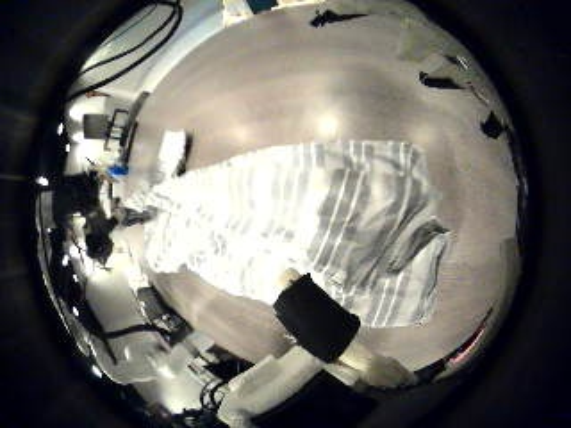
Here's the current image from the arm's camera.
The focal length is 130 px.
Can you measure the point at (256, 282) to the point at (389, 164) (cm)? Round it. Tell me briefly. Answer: They're about 22 centimetres apart.
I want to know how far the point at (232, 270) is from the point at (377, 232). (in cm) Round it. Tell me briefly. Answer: ~19 centimetres
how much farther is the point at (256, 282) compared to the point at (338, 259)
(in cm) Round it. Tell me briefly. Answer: Around 5 centimetres deeper.
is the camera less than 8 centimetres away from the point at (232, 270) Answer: No
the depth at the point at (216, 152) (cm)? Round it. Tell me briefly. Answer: I'd say 21 centimetres.
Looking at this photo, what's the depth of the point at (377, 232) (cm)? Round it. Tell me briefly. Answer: It's 11 centimetres away.
